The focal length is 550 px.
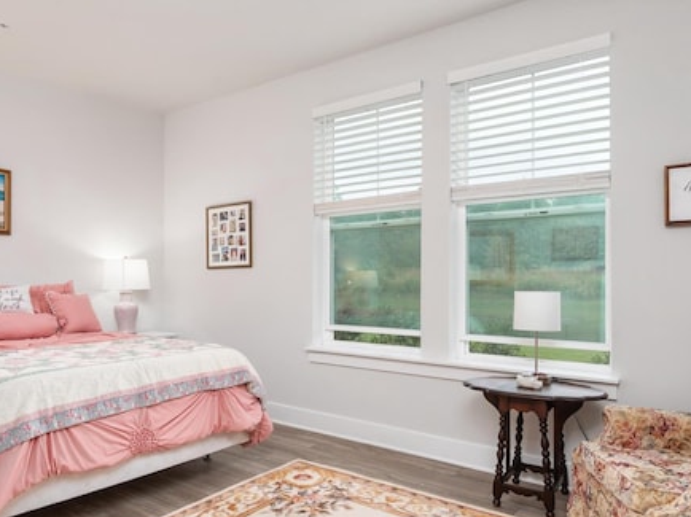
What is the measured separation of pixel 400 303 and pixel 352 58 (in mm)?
1852

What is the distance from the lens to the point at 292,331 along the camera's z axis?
4.43m

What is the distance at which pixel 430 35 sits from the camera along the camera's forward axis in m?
3.79

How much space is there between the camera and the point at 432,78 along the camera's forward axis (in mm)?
3766

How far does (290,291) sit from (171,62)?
2009 mm

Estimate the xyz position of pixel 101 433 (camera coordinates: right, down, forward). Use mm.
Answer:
(-1190, 852, 2542)

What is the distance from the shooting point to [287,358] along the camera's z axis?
445cm

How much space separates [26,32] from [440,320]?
3372 mm

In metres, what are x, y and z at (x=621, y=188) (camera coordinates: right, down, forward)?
(1.47, -0.37, 3.10)

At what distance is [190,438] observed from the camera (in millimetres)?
2952

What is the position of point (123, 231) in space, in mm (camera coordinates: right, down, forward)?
(-2129, -257, 5091)

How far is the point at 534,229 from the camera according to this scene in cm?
345

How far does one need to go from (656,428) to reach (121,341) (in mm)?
3135

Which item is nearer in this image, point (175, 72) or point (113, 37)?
point (113, 37)

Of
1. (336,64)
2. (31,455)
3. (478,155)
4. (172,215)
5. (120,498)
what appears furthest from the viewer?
(172,215)

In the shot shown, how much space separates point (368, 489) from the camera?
303 centimetres

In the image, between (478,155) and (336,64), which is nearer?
(478,155)

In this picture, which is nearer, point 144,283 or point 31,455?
point 31,455

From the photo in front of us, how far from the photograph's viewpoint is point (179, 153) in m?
5.35

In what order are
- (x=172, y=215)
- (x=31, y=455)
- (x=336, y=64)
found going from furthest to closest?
(x=172, y=215)
(x=336, y=64)
(x=31, y=455)

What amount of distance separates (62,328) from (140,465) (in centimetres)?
167

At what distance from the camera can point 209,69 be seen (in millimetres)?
4331

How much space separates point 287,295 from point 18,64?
9.05 feet
